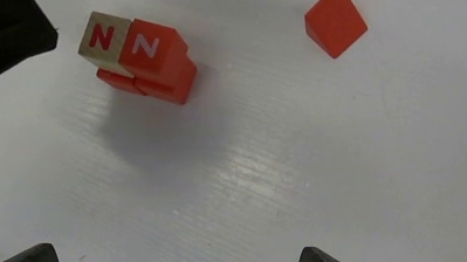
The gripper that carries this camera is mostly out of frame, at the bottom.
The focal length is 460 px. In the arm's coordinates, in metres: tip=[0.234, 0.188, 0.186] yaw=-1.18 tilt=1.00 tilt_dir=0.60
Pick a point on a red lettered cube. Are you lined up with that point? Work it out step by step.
Red lettered cube: at (178, 92)
Where the gripper would land if lowered straight down: (262, 250)
Gap right in the picture ~ -0.051 m
Gap up in the picture ~ 0.107 m
Picture right, in the arm's axes = (cos(yaw), sin(yaw)) = (cos(-1.18), sin(-1.18)) = (0.381, -0.925)
Picture up, in the arm's axes = (-sin(yaw), cos(yaw)) = (0.925, 0.381)
Move = gap right * picture right + gap up * picture up = -0.051 * (0.381, -0.925) + 0.107 * (0.925, 0.381) = (0.080, 0.088) m
New position = tip + move = (0.234, 0.188) + (0.080, 0.088) = (0.314, 0.276) m
Length of the move = sqrt(0.080**2 + 0.088**2) = 0.119 m
Lined up (within 0.02 m)? 0.119 >= 0.02, so no
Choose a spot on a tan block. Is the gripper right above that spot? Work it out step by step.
Tan block: at (105, 34)
Where the gripper would land if lowered straight down: (262, 250)
Gap right in the picture ~ -0.085 m
Gap up in the picture ~ 0.135 m
Picture right, in the arm's axes = (cos(yaw), sin(yaw)) = (cos(-1.18), sin(-1.18)) = (0.381, -0.925)
Picture up, in the arm's axes = (-sin(yaw), cos(yaw)) = (0.925, 0.381)
Move = gap right * picture right + gap up * picture up = -0.085 * (0.381, -0.925) + 0.135 * (0.925, 0.381) = (0.092, 0.130) m
New position = tip + move = (0.234, 0.188) + (0.092, 0.130) = (0.326, 0.318) m
Length of the move = sqrt(0.092**2 + 0.130**2) = 0.159 m
Lined up (within 0.02 m)? 0.159 >= 0.02, so no
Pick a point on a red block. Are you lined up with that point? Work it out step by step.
Red block: at (335, 25)
Where the gripper would land if lowered straight down: (262, 250)
Gap right in the picture ~ 0.052 m
Gap up in the picture ~ 0.144 m
Picture right, in the arm's axes = (cos(yaw), sin(yaw)) = (cos(-1.18), sin(-1.18)) = (0.381, -0.925)
Picture up, in the arm's axes = (-sin(yaw), cos(yaw)) = (0.925, 0.381)
Move = gap right * picture right + gap up * picture up = 0.052 * (0.381, -0.925) + 0.144 * (0.925, 0.381) = (0.153, 0.007) m
New position = tip + move = (0.234, 0.188) + (0.153, 0.007) = (0.387, 0.195) m
Length of the move = sqrt(0.153**2 + 0.007**2) = 0.153 m
Lined up (within 0.02 m)? 0.153 >= 0.02, so no
